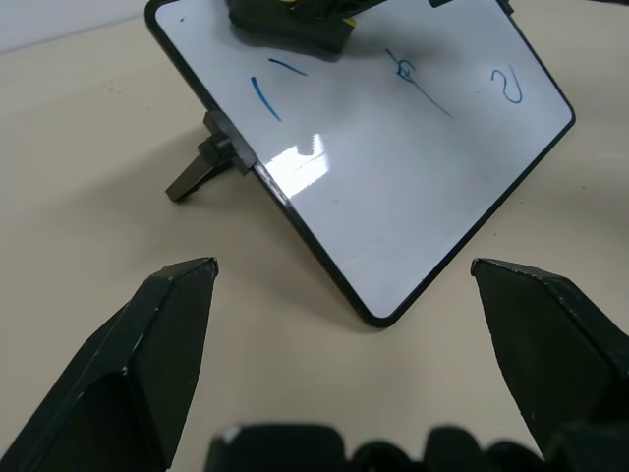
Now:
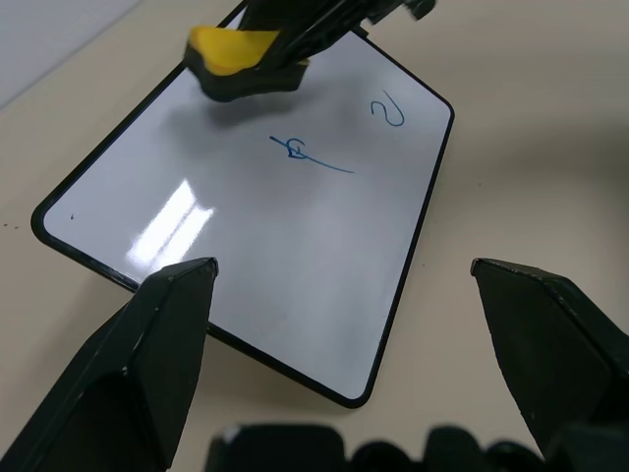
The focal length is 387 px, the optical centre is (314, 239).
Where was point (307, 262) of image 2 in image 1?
[379, 171]
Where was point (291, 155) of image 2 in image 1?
[399, 74]
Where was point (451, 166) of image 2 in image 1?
[554, 165]
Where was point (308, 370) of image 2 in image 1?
[341, 268]
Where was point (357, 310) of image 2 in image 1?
[411, 241]
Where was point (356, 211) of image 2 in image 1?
[444, 154]
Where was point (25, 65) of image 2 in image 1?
out of view
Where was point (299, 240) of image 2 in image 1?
[378, 149]
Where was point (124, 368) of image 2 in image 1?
on the gripper
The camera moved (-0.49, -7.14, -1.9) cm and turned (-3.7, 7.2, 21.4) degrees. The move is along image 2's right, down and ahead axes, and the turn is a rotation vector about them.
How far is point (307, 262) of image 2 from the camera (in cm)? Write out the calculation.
Same point in image 1: (379, 171)
Lens distortion: small
Corrected for the turn = (379, 171) rotated by (3.7, -7.2, -21.4) degrees = (298, 136)
Shift in y = 136 - 262 = -126 px
Pixels from centre = 136 - 239 = -103 px
Depth = (focal length * move down - pixels from centre * move ahead) / shift = (387 * (-7.14) - (-103) * (-1.9)) / (-126) = (-2763.18 - 195.7) / (-126) = -2958.88 / (-126) = 23.5 cm
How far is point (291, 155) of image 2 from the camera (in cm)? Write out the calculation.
Same point in image 1: (399, 74)
Lens distortion: small
Corrected for the turn = (399, 74) rotated by (3.7, -7.2, -21.4) degrees = (280, 35)
Shift in y = 35 - 155 = -120 px
Pixels from centre = 35 - 239 = -204 px
Depth = (focal length * move down - pixels from centre * move ahead) / shift = (387 * (-7.14) - (-204) * (-1.9)) / (-120) = (-2763.18 - 387.6) / (-120) = -3150.78 / (-120) = 26.3 cm
